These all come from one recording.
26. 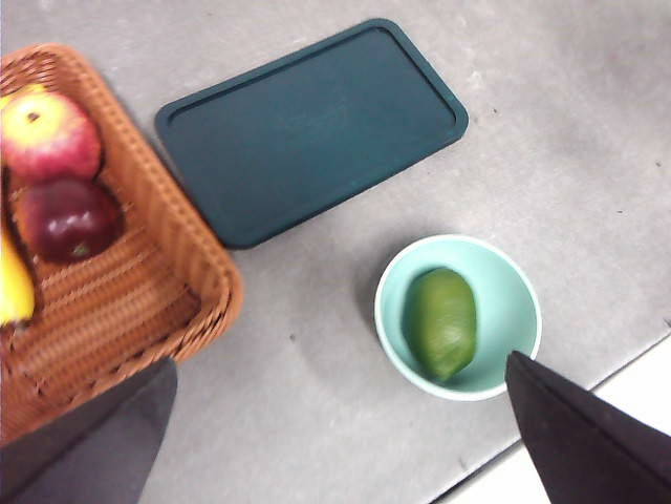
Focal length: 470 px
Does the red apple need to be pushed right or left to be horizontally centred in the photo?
right
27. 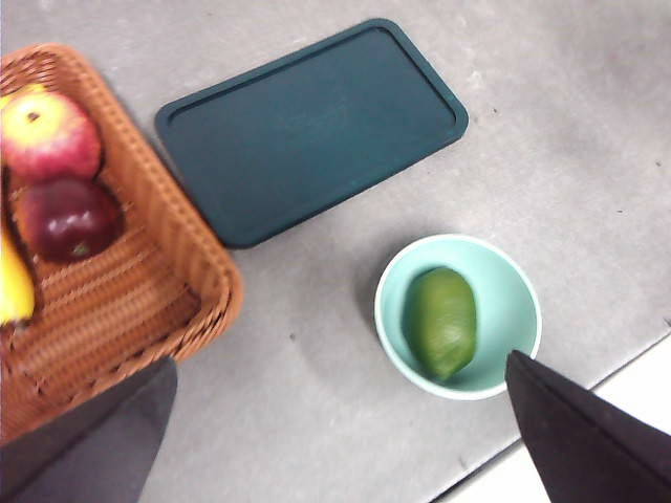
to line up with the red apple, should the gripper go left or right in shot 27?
left
